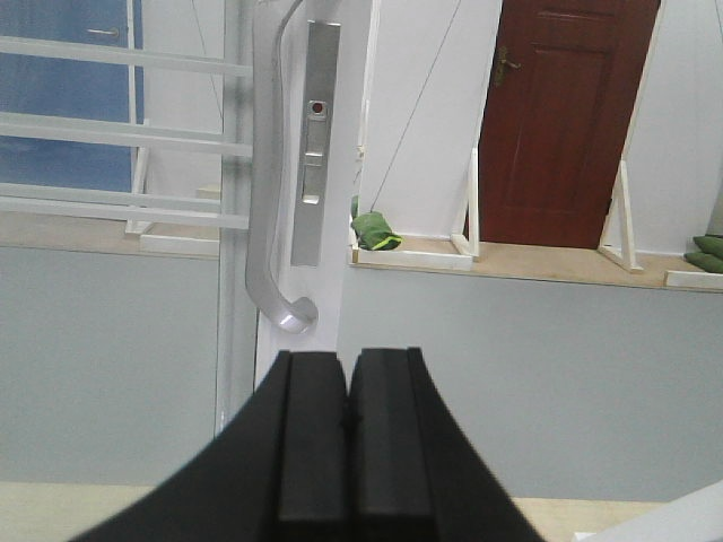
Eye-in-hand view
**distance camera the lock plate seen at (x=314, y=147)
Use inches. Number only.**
19.6

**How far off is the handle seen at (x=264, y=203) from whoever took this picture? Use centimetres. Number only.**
47.4

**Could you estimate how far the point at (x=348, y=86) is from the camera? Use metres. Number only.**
0.477

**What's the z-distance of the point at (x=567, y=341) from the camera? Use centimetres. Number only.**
222.4

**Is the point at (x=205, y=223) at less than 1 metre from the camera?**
Yep

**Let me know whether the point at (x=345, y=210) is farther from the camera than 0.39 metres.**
Yep

